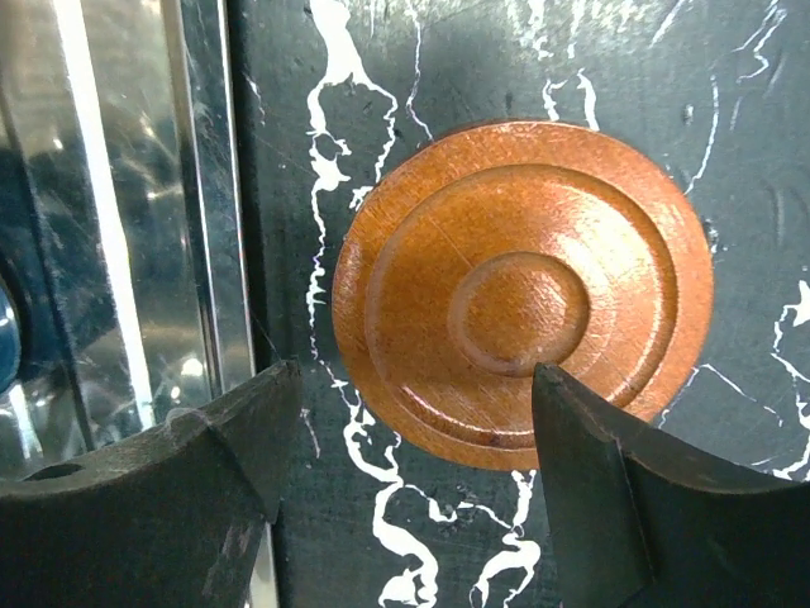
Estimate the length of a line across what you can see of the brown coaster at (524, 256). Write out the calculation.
Physical size ≈ 10.5 cm
Opposite edges: (344, 362), (696, 216)
Size in pixels = √((696 − 344)² + (362 − 216)²) = 381 px
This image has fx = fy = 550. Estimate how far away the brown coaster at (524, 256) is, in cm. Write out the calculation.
Depth = focal length × physical size ÷ size in pixels = 550 × 10.5 ÷ 381 = 15.2 cm
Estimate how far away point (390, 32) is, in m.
0.14
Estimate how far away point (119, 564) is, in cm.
6.4
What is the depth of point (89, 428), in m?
0.19
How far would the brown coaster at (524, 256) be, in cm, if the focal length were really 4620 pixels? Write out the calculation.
Depth = focal length × physical size ÷ size in pixels = 4620 × 10.5 ÷ 381 = 127.3 cm
